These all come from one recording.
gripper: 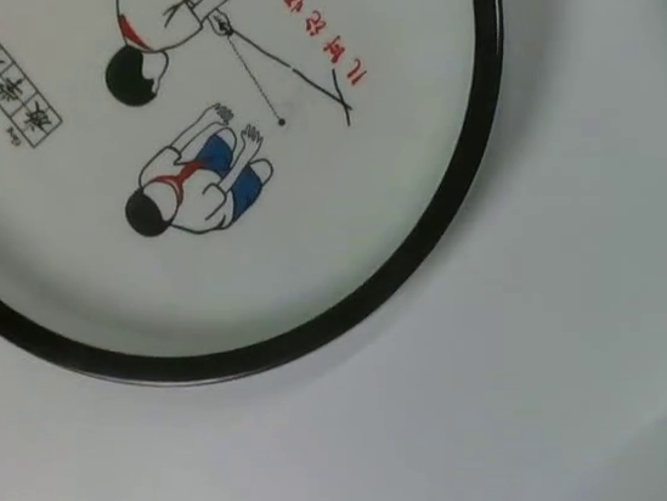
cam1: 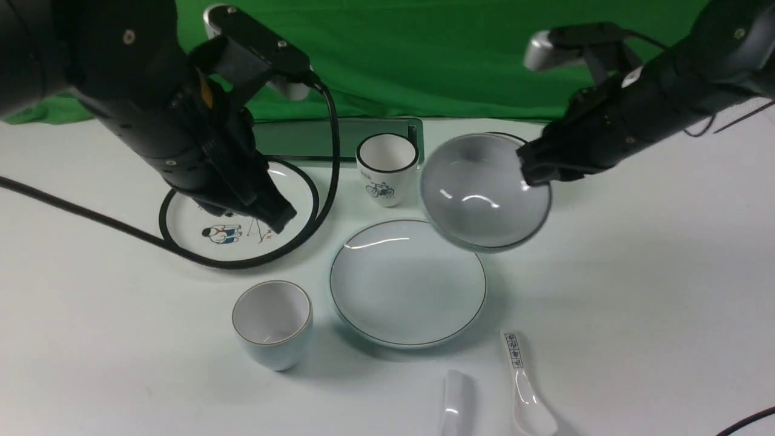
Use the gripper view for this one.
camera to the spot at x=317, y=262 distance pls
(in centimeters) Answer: 31.2
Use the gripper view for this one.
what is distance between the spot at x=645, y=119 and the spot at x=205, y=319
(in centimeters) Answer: 13.6
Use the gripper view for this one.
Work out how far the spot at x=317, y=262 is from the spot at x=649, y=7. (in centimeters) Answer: 11.6
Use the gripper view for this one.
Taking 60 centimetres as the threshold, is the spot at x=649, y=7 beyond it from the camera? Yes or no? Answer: No.
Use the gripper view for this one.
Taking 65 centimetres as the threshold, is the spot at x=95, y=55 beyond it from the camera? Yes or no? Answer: No.
